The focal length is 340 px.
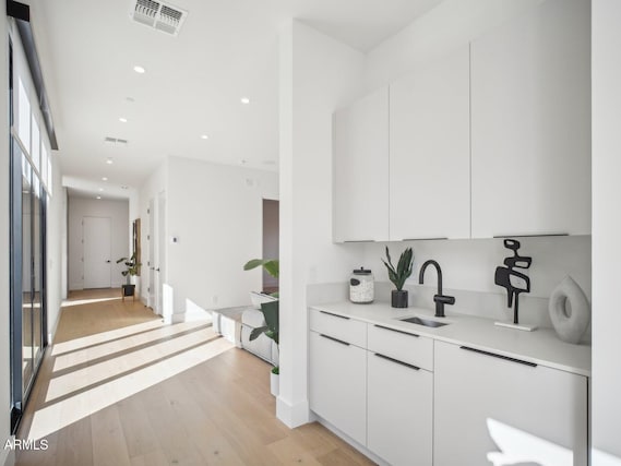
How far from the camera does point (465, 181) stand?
186 cm

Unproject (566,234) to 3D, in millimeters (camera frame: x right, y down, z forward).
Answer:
(1139, 5, 1470)

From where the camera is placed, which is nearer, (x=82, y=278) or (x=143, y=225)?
(x=143, y=225)

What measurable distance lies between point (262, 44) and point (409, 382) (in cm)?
273

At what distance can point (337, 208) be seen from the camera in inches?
106

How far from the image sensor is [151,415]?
2.69 metres

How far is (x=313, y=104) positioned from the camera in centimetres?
265

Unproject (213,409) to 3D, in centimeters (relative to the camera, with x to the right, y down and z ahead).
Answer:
(-78, 143, 276)

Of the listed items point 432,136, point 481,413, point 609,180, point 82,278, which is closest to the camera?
point 609,180

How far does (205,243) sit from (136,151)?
1.94 m

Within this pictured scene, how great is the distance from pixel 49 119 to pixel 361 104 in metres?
3.73

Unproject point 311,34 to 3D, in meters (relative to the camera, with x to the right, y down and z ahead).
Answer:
(0.01, -1.55, 2.64)

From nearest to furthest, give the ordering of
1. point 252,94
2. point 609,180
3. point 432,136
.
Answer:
point 609,180
point 432,136
point 252,94

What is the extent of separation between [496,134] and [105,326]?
6262mm

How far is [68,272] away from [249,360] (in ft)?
30.3

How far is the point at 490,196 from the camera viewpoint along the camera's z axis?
1.75 metres

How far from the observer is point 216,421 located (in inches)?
101

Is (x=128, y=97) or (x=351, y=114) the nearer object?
(x=351, y=114)

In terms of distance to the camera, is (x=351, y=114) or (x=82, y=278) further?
(x=82, y=278)

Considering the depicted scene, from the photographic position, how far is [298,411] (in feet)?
8.15

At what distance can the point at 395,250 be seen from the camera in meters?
2.69

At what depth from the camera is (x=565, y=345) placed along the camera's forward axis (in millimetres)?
1466

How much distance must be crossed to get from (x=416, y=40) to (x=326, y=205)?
141 cm
